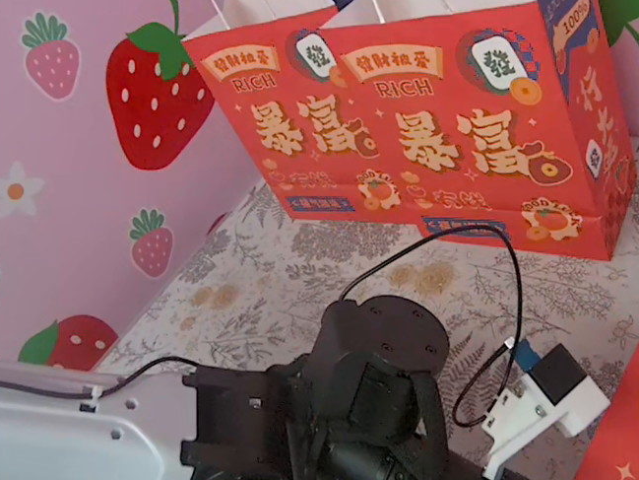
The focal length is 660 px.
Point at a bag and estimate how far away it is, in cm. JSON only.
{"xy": [479, 66], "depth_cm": 53.8}
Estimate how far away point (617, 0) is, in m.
0.65
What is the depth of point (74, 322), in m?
0.88
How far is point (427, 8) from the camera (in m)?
0.61
